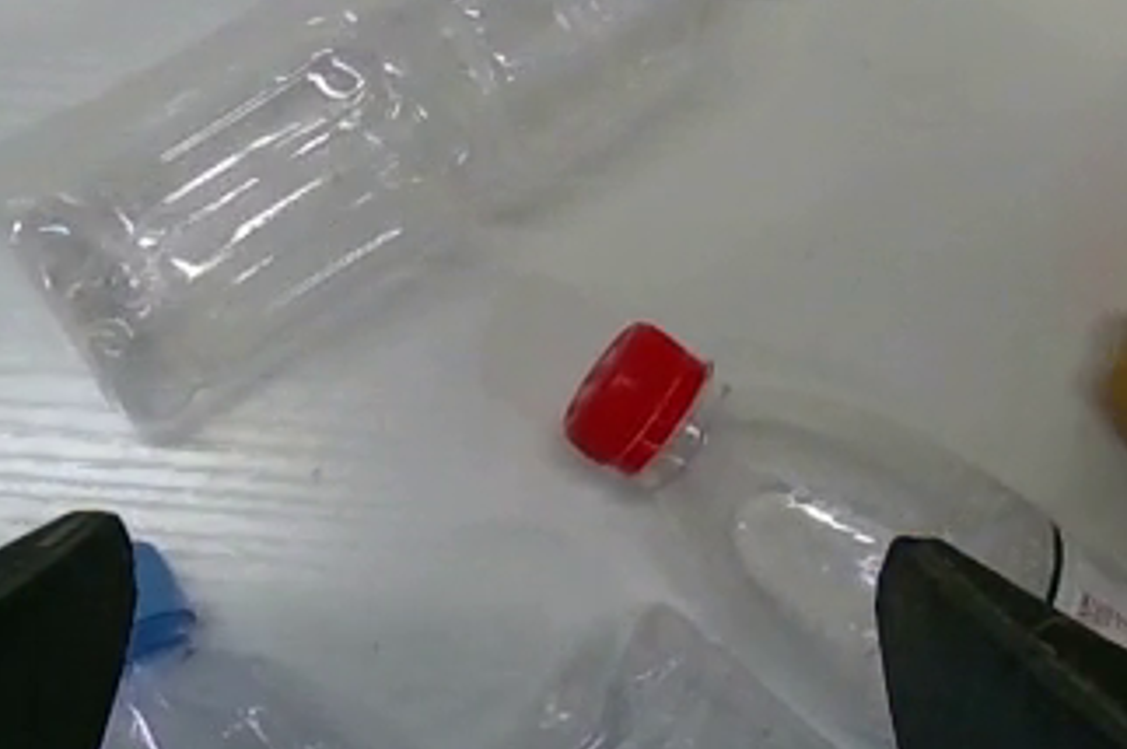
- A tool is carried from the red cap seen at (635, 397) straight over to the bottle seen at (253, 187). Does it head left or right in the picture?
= left
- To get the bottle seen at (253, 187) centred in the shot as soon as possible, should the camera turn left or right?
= left
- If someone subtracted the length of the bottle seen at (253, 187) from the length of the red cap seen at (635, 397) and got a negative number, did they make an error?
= no
